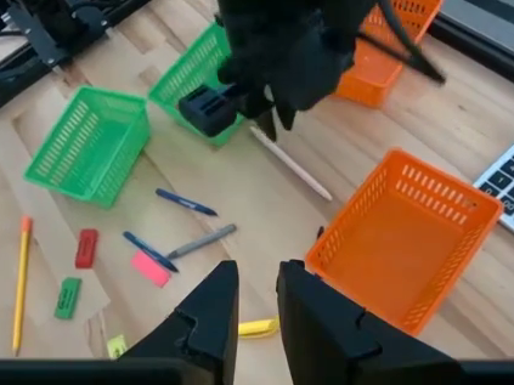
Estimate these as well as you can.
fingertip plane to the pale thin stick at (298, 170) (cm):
36
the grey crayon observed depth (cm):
46
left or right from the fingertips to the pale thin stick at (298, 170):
right
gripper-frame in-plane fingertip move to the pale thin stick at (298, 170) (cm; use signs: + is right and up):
8, -7
